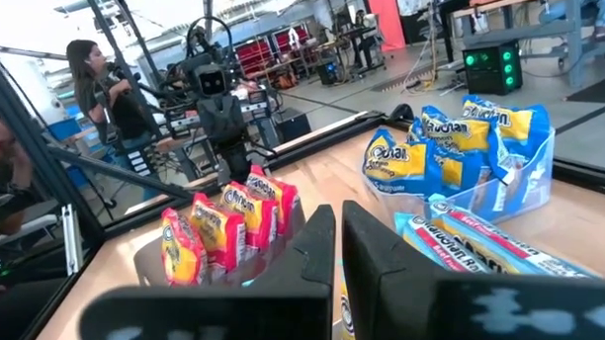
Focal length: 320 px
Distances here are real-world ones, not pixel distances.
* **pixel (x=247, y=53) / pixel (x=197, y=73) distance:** 4.08 m
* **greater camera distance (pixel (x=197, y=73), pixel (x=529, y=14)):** Pixel (x=529, y=14)
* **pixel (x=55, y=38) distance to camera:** 3.45 m
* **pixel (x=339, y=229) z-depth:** 0.42 m
